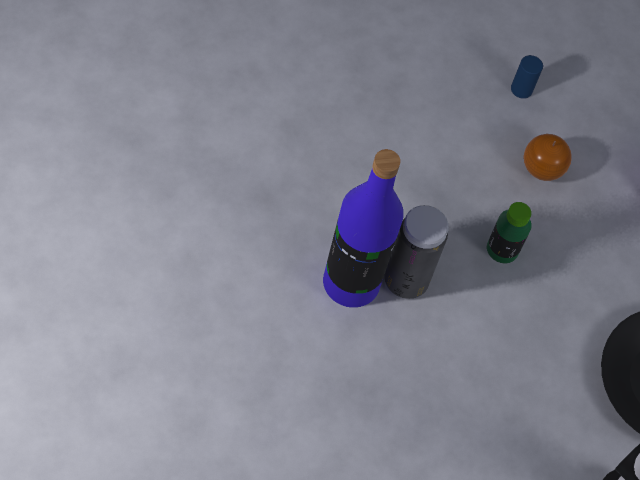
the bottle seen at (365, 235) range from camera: 1.78 metres.
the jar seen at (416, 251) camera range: 1.84 metres.
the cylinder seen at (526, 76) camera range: 2.09 metres.
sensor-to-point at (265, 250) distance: 1.97 metres.
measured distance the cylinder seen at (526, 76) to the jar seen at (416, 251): 0.39 metres.
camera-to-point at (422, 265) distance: 1.87 metres.
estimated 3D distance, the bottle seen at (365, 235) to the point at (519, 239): 0.26 metres.
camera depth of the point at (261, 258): 1.96 metres.
